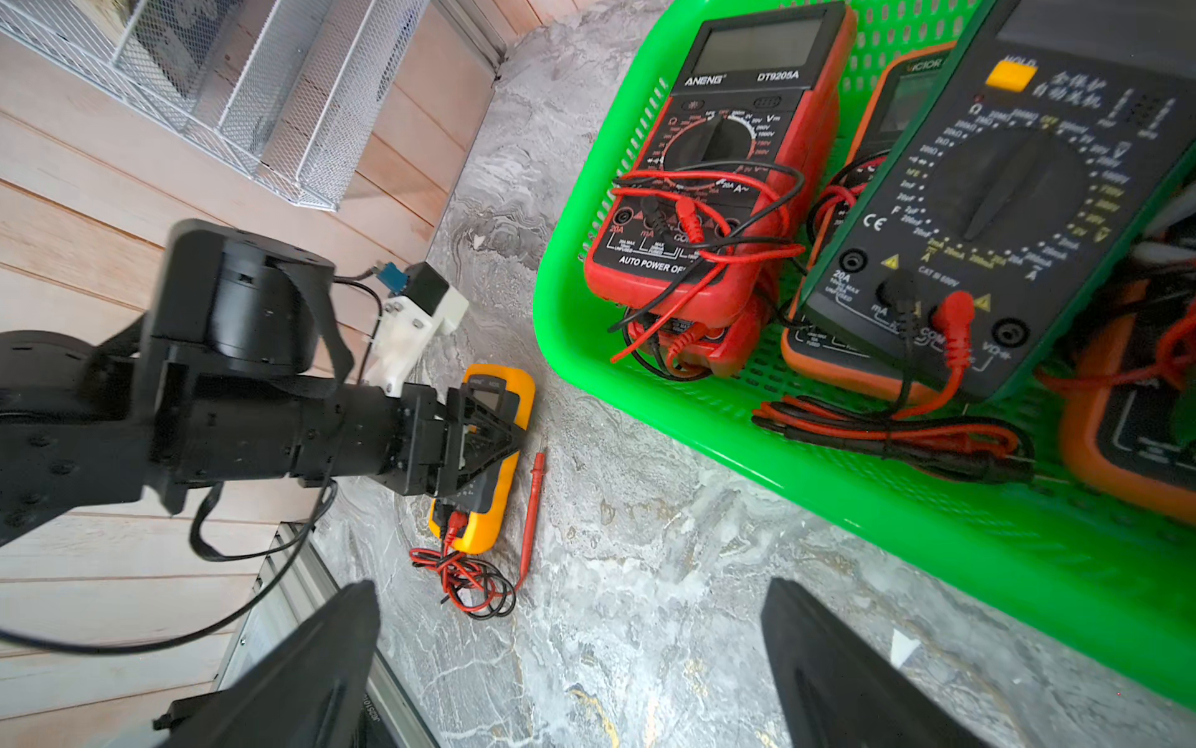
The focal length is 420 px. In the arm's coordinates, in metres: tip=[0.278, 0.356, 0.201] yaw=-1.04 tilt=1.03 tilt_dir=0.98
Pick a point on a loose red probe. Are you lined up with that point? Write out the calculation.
Loose red probe: pixel (534, 510)
Going straight down, the gripper lands at: (774, 584)
Error right in the image ≈ -0.172 m
Error up in the image ≈ 0.047 m
Image right, in the arm's axes = (cos(yaw), sin(yaw)) = (cos(-1.04), sin(-1.04)) = (0.506, -0.862)
Image up, in the arm's axes = (-sin(yaw), cos(yaw)) = (0.862, 0.506)
Move = error right × image right + error up × image up = -0.172 × (0.506, -0.862) + 0.047 × (0.862, 0.506) = (-0.047, 0.172) m
New position = tip + move = (0.278, 0.356) + (-0.047, 0.172) = (0.231, 0.528) m
Length of the move = √((-0.047)² + 0.172²) = 0.178 m
Lined up (within 0.02 m)? 0.178 ≥ 0.02, so no
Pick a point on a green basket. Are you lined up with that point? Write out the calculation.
Green basket: pixel (563, 311)
Going straight down, the gripper lands at: (774, 584)
Error right in the image ≈ -0.074 m
Error up in the image ≈ 0.142 m
Image right, in the arm's axes = (cos(yaw), sin(yaw)) = (cos(-1.04), sin(-1.04)) = (0.506, -0.862)
Image up, in the arm's axes = (-sin(yaw), cos(yaw)) = (0.862, 0.506)
Move = error right × image right + error up × image up = -0.074 × (0.506, -0.862) + 0.142 × (0.862, 0.506) = (0.085, 0.136) m
New position = tip + move = (0.278, 0.356) + (0.085, 0.136) = (0.363, 0.492) m
Length of the move = √(0.085² + 0.136²) = 0.160 m
Lined up (within 0.02 m)? 0.160 ≥ 0.02, so no
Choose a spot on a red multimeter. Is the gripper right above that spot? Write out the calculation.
Red multimeter: pixel (701, 141)
Going straight down, the gripper lands at: (774, 584)
Error right in the image ≈ 0.024 m (as if seen from straight overhead; perspective puts the point's pixel left of the landing spot)
Error up in the image ≈ 0.198 m
Image right, in the arm's axes = (cos(yaw), sin(yaw)) = (cos(-1.04), sin(-1.04)) = (0.506, -0.862)
Image up, in the arm's axes = (-sin(yaw), cos(yaw)) = (0.862, 0.506)
Move = error right × image right + error up × image up = 0.024 × (0.506, -0.862) + 0.198 × (0.862, 0.506) = (0.183, 0.080) m
New position = tip + move = (0.278, 0.356) + (0.183, 0.080) = (0.461, 0.436) m
Length of the move = √(0.183² + 0.080²) = 0.200 m
Lined up (within 0.02 m)? 0.200 ≥ 0.02, so no
